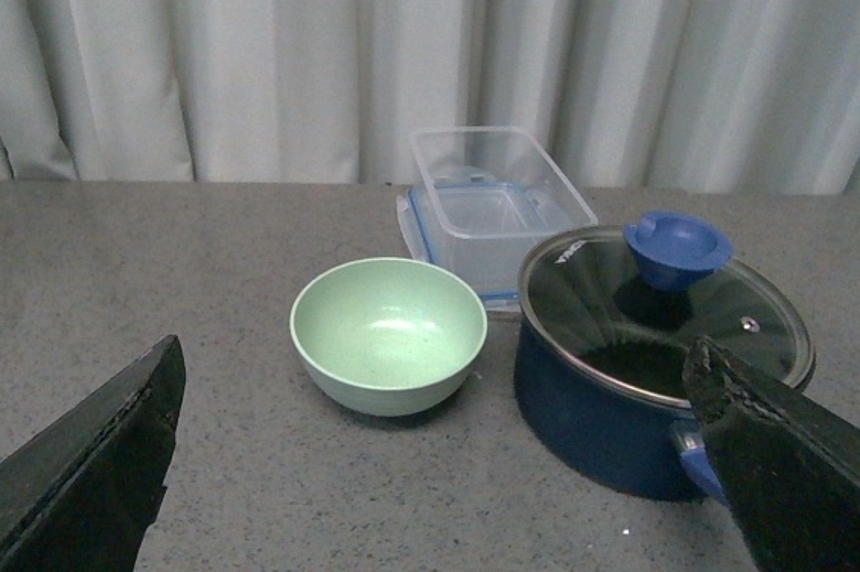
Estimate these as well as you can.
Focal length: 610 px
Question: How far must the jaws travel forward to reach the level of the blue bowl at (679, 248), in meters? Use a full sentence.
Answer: Projected onto the approach axis, the distance from the fingertips to the blue bowl at (679, 248) comes to 0.224 meters.

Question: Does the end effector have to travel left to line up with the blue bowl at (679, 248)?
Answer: No

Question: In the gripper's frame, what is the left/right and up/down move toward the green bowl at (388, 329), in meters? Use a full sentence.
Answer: To line the gripper up with the green bowl at (388, 329) in its own frame, it should move 0.003 meters right and 0.245 meters down.

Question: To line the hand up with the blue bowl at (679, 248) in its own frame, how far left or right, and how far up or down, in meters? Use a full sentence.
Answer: Aligning the claw with the blue bowl at (679, 248) in the end effector's frame takes 0.172 meters right and 0.126 meters down.

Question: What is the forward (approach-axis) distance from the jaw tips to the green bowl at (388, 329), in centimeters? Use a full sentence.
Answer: The approach depth from the fingertips to the green bowl at (388, 329) is about 29.0 centimeters.

